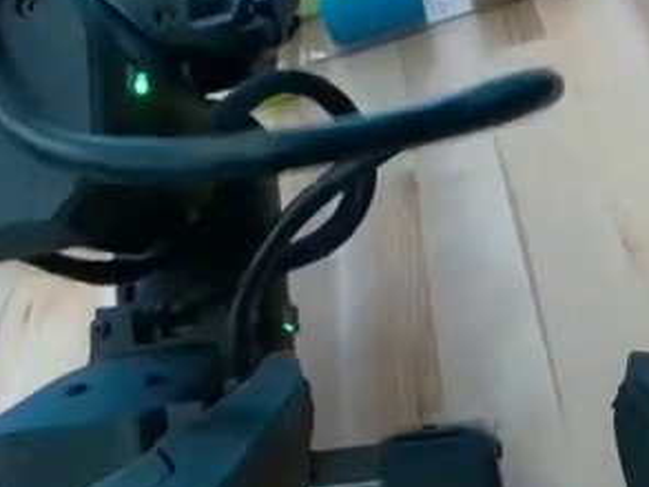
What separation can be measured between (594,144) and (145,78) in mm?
245

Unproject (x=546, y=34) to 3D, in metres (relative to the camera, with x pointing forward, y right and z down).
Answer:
(0.415, 0.131, -0.123)

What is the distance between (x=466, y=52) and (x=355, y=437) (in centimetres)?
24.9

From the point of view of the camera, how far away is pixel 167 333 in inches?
8.44

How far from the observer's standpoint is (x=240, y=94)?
0.750 feet

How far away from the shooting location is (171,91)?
193 mm

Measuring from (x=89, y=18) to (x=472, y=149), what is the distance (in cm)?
24.7

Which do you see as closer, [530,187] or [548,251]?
[548,251]

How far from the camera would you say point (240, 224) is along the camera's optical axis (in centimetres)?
22.8

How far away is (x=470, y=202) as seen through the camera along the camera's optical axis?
351 millimetres

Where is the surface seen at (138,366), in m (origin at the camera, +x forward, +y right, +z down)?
(0.197, -0.049, 0.033)

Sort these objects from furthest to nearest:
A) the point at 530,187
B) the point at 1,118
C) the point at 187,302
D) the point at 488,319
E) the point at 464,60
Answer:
the point at 464,60 → the point at 530,187 → the point at 488,319 → the point at 187,302 → the point at 1,118

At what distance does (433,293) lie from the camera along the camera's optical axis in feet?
1.063

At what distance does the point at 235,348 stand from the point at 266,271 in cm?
2.7

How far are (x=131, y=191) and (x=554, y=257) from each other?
20.3 centimetres

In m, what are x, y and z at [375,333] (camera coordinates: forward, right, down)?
(0.320, 0.024, 0.040)

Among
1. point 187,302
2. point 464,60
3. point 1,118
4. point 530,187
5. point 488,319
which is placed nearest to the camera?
point 1,118

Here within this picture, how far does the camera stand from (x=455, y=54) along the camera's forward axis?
16.96 inches

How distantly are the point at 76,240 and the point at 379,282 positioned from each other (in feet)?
0.627

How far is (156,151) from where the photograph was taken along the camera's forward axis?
0.441 ft

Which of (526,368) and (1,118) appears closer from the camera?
(1,118)

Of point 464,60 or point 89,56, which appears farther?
point 464,60

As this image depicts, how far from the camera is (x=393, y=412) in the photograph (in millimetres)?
292
